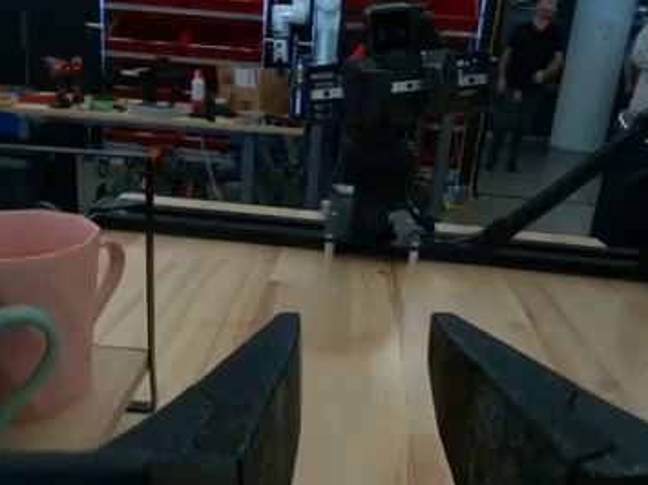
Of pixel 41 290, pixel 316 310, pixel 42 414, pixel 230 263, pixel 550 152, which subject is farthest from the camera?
pixel 550 152

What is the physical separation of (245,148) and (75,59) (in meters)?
1.167

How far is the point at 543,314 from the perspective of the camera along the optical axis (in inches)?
24.95

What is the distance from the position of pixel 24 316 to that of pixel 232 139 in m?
2.972

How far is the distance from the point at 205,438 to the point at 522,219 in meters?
0.750

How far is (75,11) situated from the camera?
3363mm

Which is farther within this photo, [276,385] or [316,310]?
[316,310]

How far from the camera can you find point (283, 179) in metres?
3.157

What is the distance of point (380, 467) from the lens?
376 mm

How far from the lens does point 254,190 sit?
3099 millimetres

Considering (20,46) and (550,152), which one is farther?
(550,152)

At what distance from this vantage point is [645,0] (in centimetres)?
440.7

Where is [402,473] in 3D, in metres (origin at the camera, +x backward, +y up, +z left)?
(-0.374, -0.146, -0.050)

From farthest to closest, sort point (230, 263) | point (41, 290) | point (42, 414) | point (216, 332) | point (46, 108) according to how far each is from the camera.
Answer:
1. point (46, 108)
2. point (230, 263)
3. point (216, 332)
4. point (42, 414)
5. point (41, 290)

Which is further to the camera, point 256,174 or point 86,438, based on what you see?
point 256,174

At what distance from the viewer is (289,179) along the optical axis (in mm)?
3160

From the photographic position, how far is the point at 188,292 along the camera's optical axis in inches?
23.93

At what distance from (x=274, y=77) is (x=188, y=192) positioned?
717 mm

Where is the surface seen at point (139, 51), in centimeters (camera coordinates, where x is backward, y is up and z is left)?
(-332.9, 107.8, 104.3)

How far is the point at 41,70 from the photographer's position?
3.422 m

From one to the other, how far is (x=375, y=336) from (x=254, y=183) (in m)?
2.585

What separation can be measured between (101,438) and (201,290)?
1.009ft

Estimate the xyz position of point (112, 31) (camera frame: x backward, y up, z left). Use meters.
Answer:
(-3.337, 1.196, 1.202)
